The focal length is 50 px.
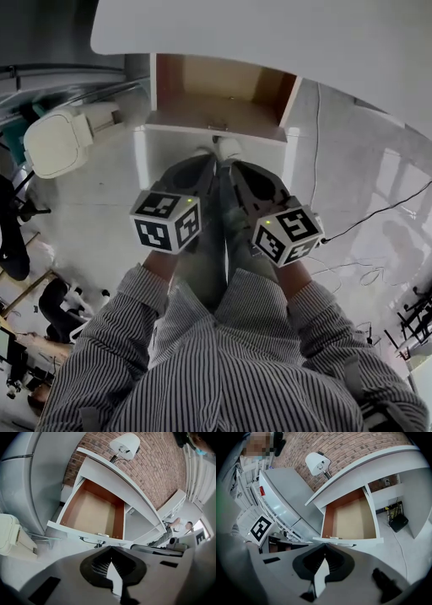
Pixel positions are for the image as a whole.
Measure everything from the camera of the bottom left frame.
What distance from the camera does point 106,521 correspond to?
0.358 m

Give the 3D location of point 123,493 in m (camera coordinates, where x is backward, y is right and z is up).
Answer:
(-0.252, 0.077, 0.124)

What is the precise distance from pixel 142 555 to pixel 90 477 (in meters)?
0.285

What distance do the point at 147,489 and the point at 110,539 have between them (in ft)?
3.858

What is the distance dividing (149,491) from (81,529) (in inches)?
50.22

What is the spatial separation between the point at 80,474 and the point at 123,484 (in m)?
0.190

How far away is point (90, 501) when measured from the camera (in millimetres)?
337

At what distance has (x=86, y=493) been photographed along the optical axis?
33.8 centimetres

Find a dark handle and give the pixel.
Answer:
(85, 541)

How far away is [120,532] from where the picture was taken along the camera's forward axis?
0.294m

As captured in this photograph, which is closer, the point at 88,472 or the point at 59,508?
the point at 88,472

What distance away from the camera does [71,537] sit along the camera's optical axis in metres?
0.555

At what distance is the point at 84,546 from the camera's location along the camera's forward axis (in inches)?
23.82

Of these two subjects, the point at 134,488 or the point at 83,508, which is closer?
the point at 134,488

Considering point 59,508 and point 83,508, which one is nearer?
point 83,508

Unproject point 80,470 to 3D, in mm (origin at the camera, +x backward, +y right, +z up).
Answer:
(-167, -111, 191)

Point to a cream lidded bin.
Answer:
(7,533)

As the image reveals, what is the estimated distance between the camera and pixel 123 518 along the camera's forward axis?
1.037 ft

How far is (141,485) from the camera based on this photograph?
0.773 metres

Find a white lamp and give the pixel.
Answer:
(125,442)
